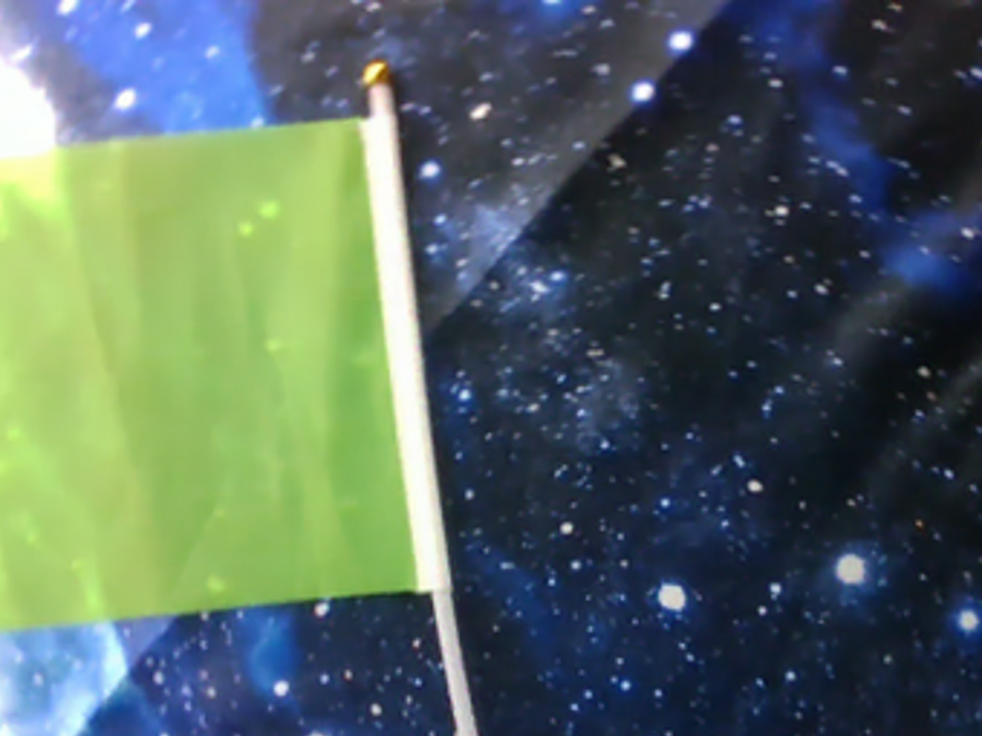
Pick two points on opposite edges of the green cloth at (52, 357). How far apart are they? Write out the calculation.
True size ≈ 13.6 cm
Opposite edges: (31, 160), (81, 622)
Size in pixels = √((81 − 31)² + (622 − 160)²) = 465 px
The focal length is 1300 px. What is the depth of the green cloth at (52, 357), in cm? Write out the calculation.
Depth = focal length × true size ÷ size in pixels = 1300 × 13.6 ÷ 465 = 38.0 cm
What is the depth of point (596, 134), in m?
0.382
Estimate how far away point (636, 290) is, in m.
0.383
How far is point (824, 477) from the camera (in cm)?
38.4
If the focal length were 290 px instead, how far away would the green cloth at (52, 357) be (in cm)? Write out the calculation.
Depth = focal length × true size ÷ size in pixels = 290 × 13.6 ÷ 465 = 8.5 cm
